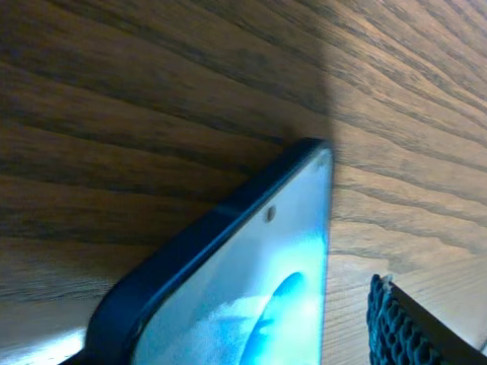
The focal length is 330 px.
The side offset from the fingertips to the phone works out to 14mm to the left.
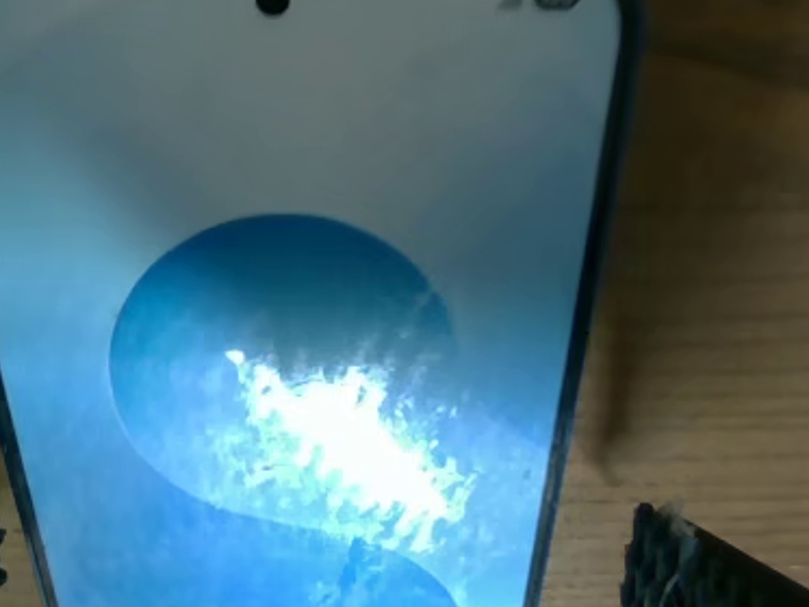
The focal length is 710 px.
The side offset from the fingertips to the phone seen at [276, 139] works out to 3mm to the left.
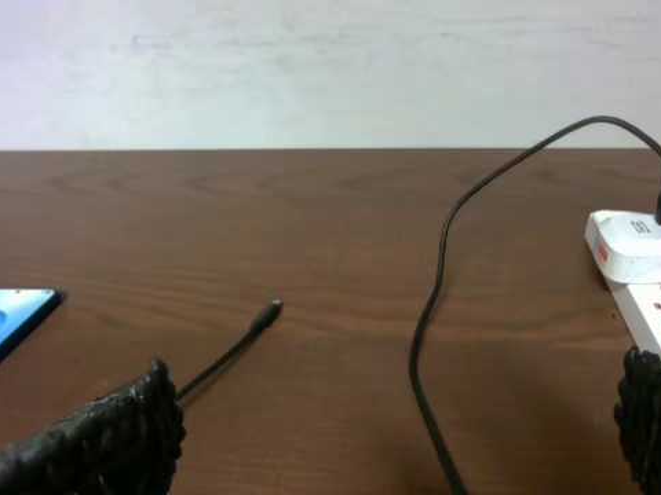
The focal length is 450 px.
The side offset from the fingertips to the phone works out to 308mm to the left.
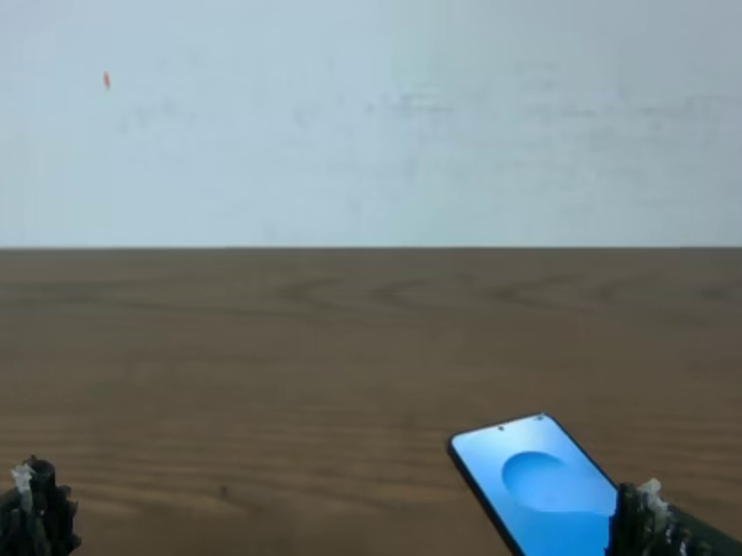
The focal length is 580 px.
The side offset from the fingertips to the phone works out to 112mm to the right.
